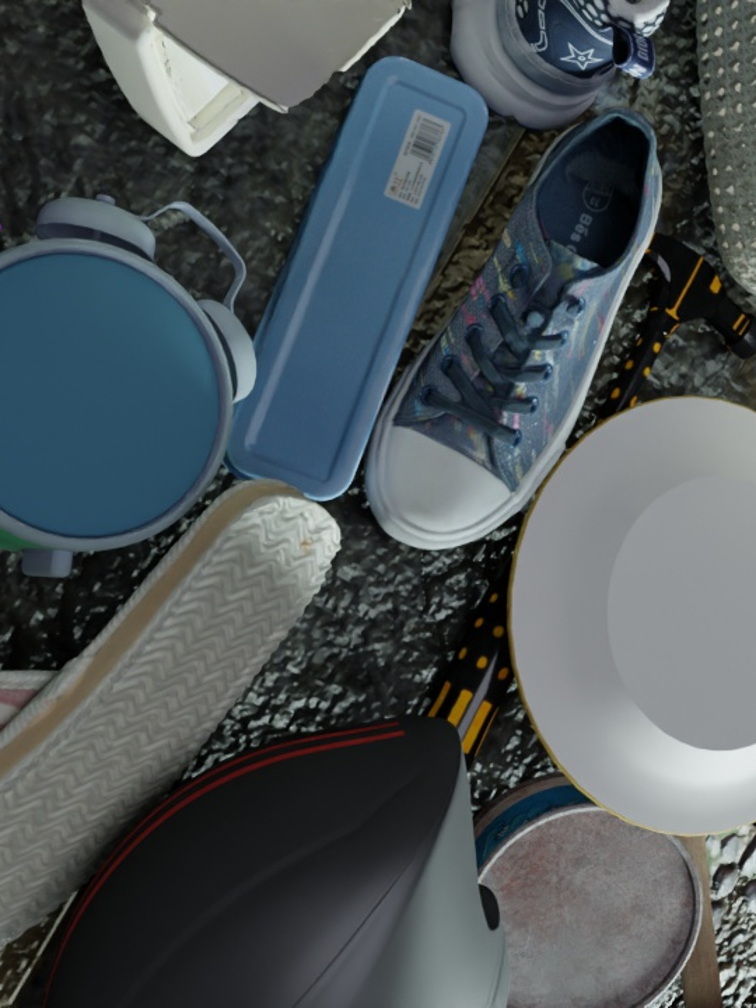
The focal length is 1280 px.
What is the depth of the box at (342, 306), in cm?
60.1
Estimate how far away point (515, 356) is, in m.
0.567
